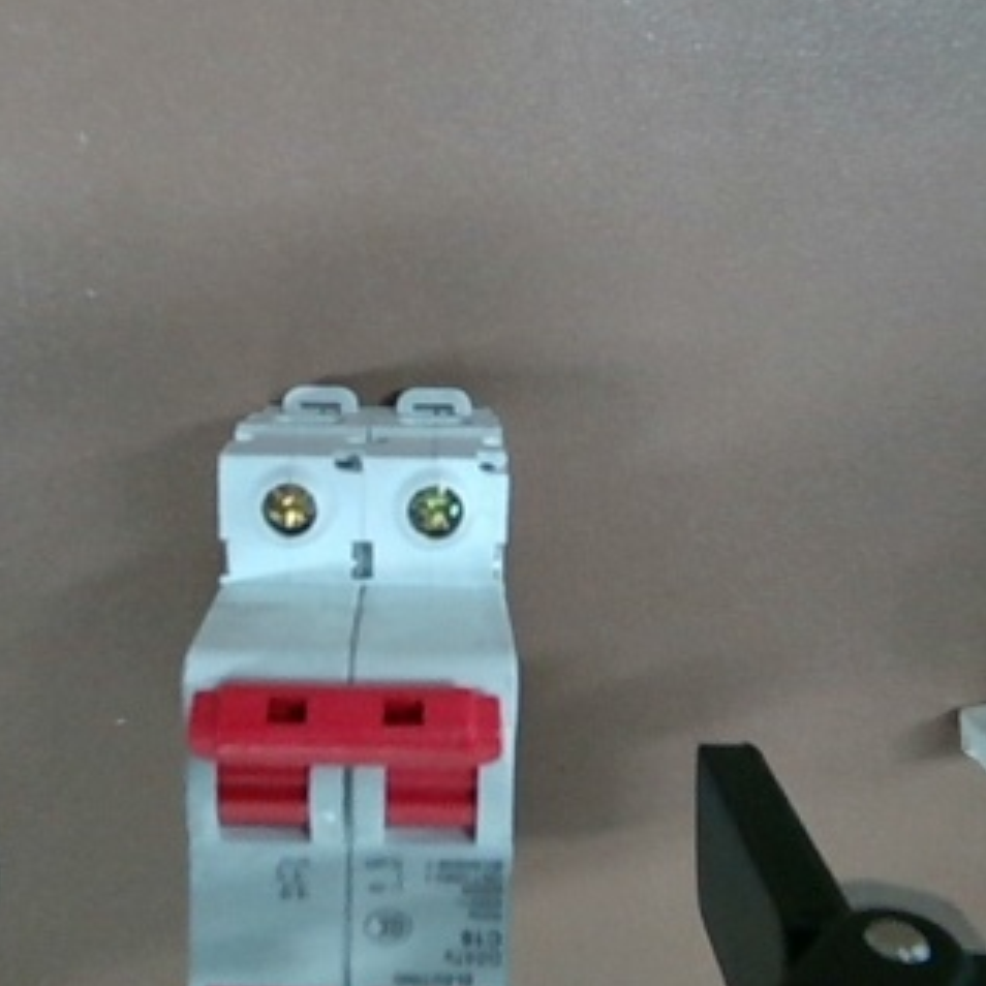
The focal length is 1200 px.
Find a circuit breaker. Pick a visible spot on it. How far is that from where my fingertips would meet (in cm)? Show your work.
Where the fingertips would meet: pixel (344, 770), depth ≈ 16.4 cm
Circuit breaker: pixel (348, 683), depth ≈ 12.4 cm
Ahead = object depth - fingertip depth = 12.4 - 16.4 = -4.0 cm
Right of the fingertips ≈ 0.3 cm
Down from the fingertips ≈ -2.4 cm
Total distance = sqrt(ahead^2 + right^2 + down^2) = sqrt((-4.0)^2 + 0.3^2 + (-2.4)^2) = 4.7 cm
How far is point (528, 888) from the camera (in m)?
0.198
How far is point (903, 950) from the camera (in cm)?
10.1
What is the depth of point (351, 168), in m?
0.182
